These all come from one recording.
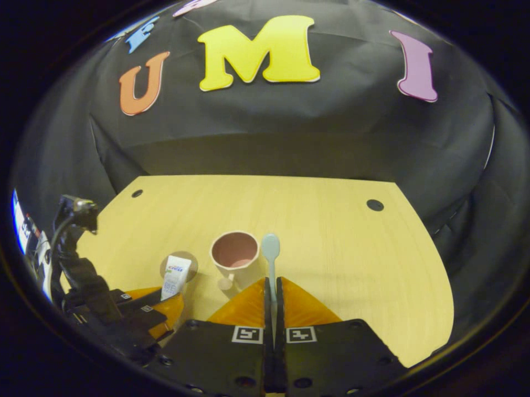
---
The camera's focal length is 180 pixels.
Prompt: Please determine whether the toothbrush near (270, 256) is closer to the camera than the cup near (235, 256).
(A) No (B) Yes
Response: B

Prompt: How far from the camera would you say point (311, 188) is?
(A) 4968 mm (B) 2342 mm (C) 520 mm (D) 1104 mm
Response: C

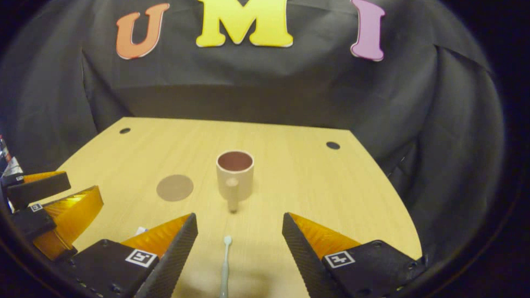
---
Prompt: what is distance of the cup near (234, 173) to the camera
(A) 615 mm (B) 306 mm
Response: B

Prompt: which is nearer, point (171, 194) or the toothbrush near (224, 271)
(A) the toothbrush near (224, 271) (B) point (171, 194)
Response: A

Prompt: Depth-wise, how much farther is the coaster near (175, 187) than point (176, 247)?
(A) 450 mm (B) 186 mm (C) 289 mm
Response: C

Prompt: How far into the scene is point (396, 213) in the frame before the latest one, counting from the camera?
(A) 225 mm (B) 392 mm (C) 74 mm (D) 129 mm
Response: B

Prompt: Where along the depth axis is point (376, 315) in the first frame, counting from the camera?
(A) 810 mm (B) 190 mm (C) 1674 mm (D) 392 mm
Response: B

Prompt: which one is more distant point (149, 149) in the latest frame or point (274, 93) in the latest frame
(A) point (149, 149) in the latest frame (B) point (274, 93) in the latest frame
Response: B

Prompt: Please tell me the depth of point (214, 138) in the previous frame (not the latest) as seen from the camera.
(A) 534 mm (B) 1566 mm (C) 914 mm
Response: A

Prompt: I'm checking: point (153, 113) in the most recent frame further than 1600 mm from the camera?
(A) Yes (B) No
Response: B

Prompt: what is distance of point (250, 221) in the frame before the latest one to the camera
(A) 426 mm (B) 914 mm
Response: A

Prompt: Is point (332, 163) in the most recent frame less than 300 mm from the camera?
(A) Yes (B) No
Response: B

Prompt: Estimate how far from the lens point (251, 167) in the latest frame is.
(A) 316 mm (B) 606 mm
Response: A

